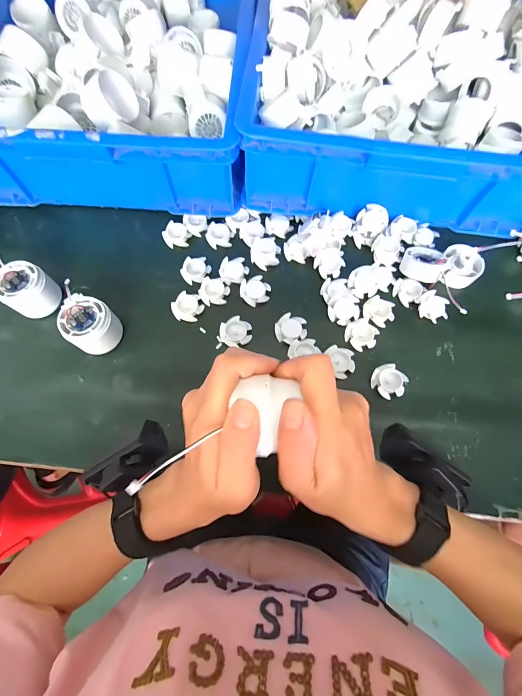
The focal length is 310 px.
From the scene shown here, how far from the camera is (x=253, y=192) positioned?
43.5cm

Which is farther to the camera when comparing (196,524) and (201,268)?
(201,268)

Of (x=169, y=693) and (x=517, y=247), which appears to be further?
(x=517, y=247)

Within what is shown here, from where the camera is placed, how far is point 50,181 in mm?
437

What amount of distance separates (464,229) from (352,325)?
0.23m

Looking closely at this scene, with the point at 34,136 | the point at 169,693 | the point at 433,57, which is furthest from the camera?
the point at 433,57

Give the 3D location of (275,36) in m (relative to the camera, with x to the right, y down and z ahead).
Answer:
(0.018, -0.410, 0.410)

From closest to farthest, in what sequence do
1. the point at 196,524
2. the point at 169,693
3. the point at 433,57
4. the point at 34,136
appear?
the point at 169,693
the point at 196,524
the point at 34,136
the point at 433,57

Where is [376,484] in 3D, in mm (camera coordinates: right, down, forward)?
(79, 94, 214)

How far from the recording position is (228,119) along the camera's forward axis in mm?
371

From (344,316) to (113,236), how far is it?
0.36m

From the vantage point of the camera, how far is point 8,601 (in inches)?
9.07

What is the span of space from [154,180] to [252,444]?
39.5 cm

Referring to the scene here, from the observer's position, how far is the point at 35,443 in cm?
35.0

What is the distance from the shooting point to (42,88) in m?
0.46

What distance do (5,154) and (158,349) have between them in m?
0.32

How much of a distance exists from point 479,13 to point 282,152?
286mm

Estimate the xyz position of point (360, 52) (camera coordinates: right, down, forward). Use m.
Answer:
(0.131, -0.389, 0.411)

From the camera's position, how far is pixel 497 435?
0.36 metres

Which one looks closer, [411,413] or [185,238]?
[411,413]

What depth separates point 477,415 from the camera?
1.220 ft

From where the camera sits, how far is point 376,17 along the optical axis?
1.265ft

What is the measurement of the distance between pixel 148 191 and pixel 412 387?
0.44m
